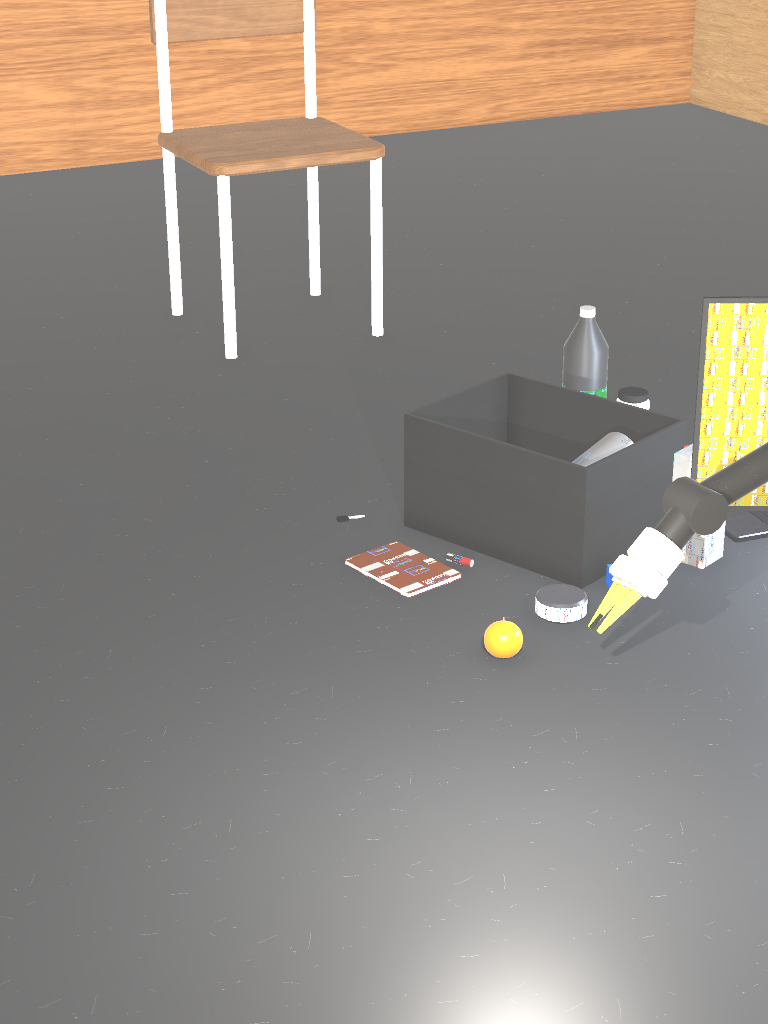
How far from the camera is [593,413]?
3.19m

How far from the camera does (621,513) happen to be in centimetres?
298.5

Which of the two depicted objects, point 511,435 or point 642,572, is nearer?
point 642,572

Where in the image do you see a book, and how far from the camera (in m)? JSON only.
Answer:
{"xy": [403, 569], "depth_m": 3.006}

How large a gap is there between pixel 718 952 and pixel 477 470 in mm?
1159

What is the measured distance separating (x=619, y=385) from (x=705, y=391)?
3.405ft

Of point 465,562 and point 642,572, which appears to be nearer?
point 642,572

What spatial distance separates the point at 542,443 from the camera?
3.30 m

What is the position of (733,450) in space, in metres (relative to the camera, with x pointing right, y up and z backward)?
(0.581, 0.102, -2.892)

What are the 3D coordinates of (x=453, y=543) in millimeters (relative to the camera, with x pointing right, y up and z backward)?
(125, -57, -3124)

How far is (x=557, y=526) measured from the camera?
2.94 metres

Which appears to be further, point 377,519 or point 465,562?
point 377,519

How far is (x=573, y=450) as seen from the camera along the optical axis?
3253 millimetres

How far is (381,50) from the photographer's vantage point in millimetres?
6269

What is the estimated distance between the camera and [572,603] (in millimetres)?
2825

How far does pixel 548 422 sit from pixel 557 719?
85.9 centimetres

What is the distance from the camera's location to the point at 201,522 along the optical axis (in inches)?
126.67

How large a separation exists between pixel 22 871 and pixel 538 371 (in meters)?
2.08
